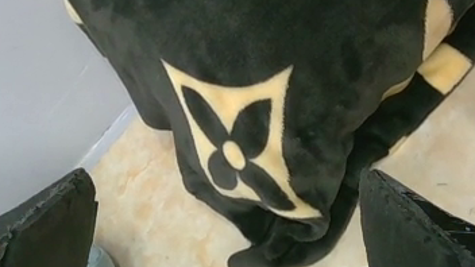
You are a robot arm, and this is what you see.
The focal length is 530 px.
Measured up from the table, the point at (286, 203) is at 0.07 meters.
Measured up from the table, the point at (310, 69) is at 0.13 meters.
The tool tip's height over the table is 0.31 meters.
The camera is 0.43 meters above the table.
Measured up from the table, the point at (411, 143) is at 0.00 meters.
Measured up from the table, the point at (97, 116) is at 0.03 meters.
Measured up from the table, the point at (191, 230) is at 0.00 meters.
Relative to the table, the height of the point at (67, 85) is 0.09 meters.
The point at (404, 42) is 0.09 meters above the table.
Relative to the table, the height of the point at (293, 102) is 0.12 meters.
